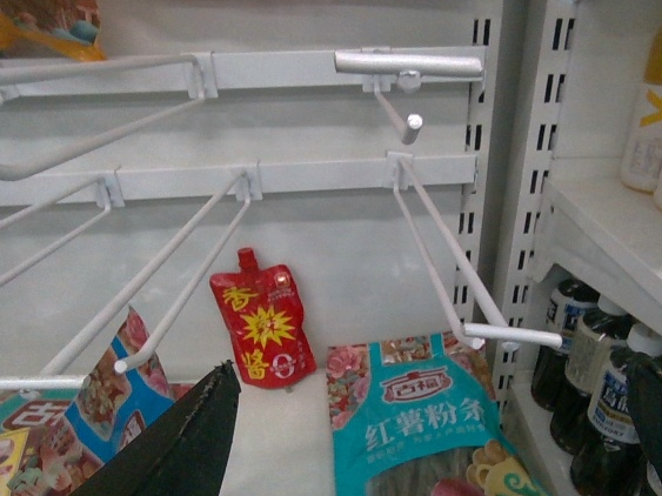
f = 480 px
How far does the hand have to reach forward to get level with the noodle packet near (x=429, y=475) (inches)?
7.7

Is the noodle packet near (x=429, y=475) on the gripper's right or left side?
right

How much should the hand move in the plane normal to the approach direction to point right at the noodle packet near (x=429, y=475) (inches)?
right: 1.2; down: 11.4

